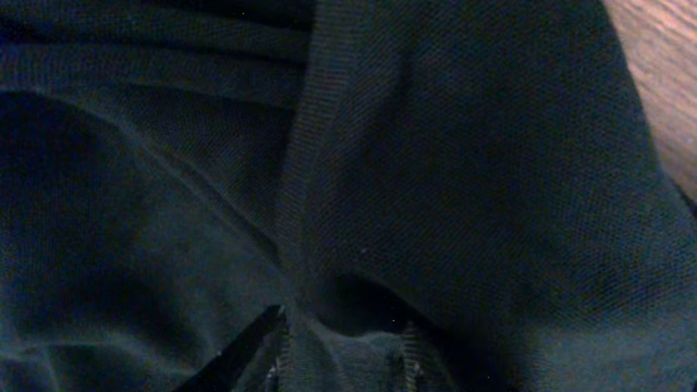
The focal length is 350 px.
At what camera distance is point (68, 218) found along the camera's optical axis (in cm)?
11.6

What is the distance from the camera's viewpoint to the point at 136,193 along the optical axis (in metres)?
0.119

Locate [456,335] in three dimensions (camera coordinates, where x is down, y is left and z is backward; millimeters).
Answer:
(33, -26, -82)

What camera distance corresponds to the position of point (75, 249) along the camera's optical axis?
0.388 ft

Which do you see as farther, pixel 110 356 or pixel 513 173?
pixel 110 356

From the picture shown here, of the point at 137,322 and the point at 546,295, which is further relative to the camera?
the point at 137,322

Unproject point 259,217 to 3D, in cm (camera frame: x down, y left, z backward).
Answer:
(0.7, 2.5, -10.4)

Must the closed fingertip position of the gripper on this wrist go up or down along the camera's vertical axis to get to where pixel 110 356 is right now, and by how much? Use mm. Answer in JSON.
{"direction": "down", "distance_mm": 25}

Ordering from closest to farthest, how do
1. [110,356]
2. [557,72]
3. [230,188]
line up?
1. [557,72]
2. [230,188]
3. [110,356]

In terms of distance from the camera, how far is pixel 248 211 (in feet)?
0.344

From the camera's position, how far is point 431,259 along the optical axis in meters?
0.085

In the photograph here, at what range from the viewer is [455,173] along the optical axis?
8.7cm

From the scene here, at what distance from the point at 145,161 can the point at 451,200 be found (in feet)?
0.313

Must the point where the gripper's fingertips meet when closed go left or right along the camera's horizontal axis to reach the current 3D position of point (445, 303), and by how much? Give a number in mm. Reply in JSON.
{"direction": "right", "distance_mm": 24}

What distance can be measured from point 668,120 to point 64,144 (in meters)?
0.184

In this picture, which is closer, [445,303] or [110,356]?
[445,303]

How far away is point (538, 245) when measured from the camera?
3.19 inches

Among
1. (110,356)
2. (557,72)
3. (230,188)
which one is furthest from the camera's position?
(110,356)

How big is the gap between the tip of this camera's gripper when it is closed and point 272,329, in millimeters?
23

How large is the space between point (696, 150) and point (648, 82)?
0.081 feet

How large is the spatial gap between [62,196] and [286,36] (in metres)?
0.091

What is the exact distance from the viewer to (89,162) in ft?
0.380

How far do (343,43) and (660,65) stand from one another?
0.293 feet

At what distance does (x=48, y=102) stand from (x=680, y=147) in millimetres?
191

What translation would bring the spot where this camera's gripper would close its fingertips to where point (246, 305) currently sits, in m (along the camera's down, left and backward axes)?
(0.003, 0.033, -0.025)

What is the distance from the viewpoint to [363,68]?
8.4 cm

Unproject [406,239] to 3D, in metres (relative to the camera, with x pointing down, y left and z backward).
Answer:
(0.011, -0.015, -0.087)
